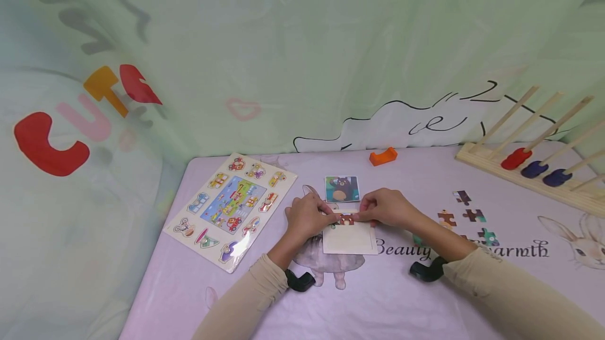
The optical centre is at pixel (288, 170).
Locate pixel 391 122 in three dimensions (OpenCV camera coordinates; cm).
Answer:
(24.8, -12.9, 54.6)

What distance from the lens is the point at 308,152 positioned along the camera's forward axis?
660 millimetres

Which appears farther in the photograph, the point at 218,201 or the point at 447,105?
the point at 218,201

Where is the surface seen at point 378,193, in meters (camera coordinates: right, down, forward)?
(0.182, 0.051, 0.459)

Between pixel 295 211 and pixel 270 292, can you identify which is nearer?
pixel 270 292

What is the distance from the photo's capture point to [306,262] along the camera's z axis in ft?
1.54

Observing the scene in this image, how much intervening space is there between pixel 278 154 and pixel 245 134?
4.48 inches

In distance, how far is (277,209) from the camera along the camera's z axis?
0.55m

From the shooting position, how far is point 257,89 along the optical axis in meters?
0.45

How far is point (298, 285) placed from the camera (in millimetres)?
422

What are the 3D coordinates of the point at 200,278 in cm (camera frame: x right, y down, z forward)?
(-18.8, 25.3, 48.0)

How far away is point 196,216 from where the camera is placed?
22.36 inches

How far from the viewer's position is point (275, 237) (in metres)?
0.52

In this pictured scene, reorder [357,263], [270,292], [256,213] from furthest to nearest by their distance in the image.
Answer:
[256,213] > [357,263] > [270,292]

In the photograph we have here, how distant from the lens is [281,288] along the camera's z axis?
40.6cm

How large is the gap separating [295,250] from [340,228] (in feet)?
0.44

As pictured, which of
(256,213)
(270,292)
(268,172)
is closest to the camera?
(270,292)

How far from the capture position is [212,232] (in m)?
0.54

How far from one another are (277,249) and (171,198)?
1.205 ft

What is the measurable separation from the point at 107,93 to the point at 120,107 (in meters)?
0.03

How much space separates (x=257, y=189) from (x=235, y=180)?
0.242ft

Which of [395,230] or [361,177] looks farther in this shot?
[361,177]

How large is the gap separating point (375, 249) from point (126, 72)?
2.071ft
